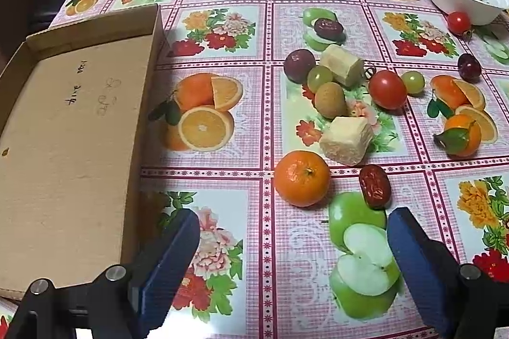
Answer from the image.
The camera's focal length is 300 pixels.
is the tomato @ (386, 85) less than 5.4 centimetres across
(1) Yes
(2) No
1

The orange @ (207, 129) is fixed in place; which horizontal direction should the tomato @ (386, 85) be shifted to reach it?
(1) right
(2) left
2

